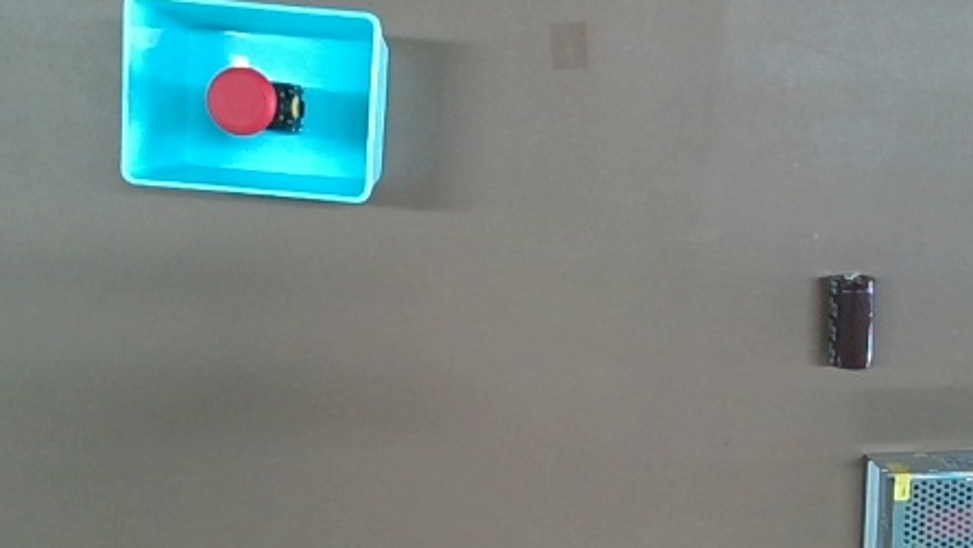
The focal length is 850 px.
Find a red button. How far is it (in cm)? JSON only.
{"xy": [243, 101], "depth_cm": 47.7}
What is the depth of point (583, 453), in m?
0.597
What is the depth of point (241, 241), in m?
0.567
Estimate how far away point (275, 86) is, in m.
0.510
